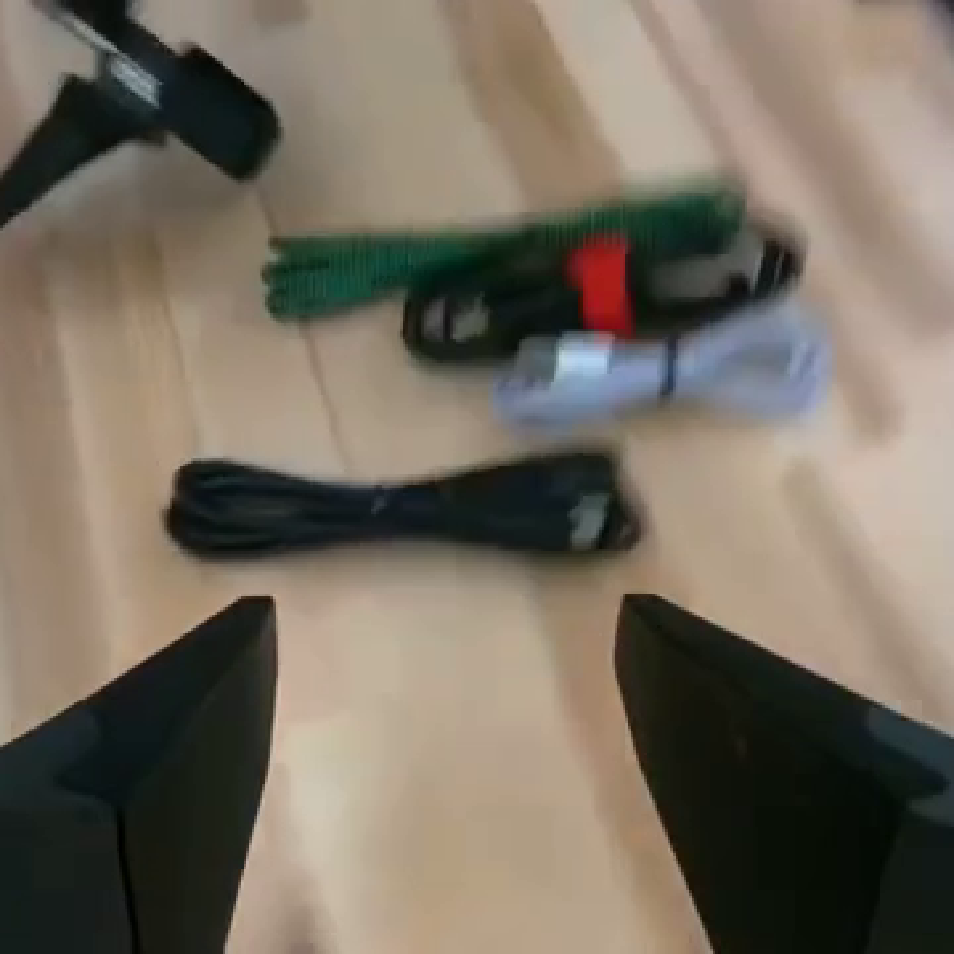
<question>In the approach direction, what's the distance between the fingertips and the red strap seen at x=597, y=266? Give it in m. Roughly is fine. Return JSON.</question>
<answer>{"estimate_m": 0.18}</answer>
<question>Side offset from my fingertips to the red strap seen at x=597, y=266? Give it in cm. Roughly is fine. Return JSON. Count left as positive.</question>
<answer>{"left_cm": -6}</answer>
